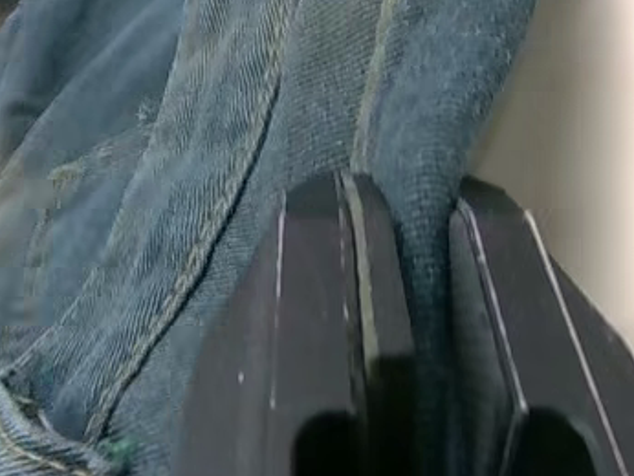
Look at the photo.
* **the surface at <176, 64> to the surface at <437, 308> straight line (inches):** 4.0
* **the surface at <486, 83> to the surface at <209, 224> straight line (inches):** 2.0
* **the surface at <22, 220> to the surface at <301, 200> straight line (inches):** 5.2
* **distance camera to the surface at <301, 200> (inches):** 3.0
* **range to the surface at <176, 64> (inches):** 6.1
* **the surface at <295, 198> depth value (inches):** 3.0
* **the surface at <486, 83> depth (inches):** 3.4
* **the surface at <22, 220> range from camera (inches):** 7.3
